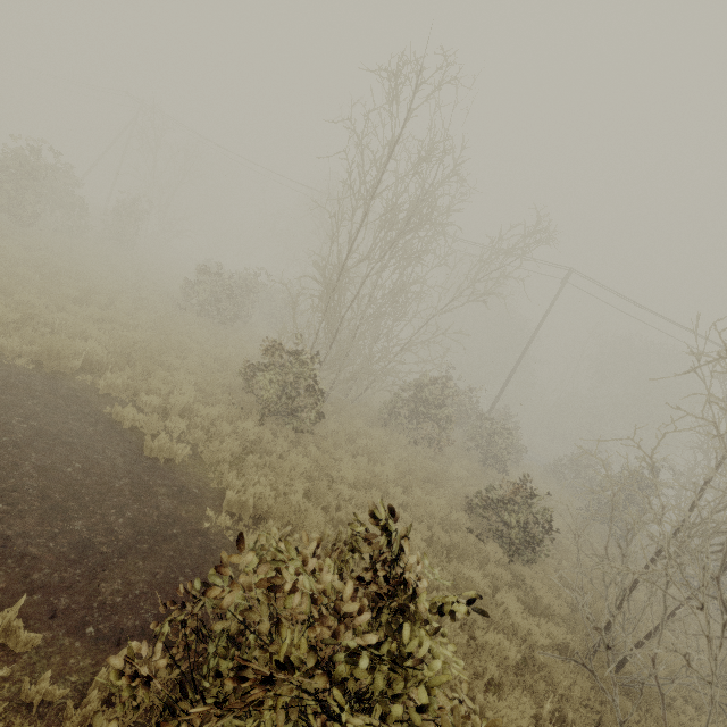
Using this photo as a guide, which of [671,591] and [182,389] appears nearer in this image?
[182,389]

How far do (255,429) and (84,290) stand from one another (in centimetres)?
821

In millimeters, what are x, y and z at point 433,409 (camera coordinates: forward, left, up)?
(15422, -2964, -1952)

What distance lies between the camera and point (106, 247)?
22.8 metres

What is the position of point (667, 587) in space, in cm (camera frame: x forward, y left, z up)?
(537, -449, -331)

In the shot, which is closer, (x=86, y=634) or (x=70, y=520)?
(x=86, y=634)

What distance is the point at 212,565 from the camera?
5.12 meters

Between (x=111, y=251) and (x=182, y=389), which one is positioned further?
(x=111, y=251)

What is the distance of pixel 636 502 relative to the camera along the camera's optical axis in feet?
51.6

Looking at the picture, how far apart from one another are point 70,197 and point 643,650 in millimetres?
27638

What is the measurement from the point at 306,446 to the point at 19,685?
6.87m

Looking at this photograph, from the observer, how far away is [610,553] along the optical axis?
13.6m

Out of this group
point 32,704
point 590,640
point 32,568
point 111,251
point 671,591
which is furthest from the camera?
point 111,251

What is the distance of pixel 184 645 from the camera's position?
134 inches

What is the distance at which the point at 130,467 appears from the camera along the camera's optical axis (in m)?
6.14

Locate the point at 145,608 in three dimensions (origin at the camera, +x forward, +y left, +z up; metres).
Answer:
(4.12, 2.47, -2.78)

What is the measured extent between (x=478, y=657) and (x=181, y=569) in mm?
4706

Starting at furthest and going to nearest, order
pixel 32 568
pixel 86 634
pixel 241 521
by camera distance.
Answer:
pixel 241 521 > pixel 32 568 > pixel 86 634

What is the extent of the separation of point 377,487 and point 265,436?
307 centimetres

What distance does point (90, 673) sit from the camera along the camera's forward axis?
3340 mm

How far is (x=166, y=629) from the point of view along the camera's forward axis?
2904mm

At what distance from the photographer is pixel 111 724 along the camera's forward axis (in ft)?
7.13
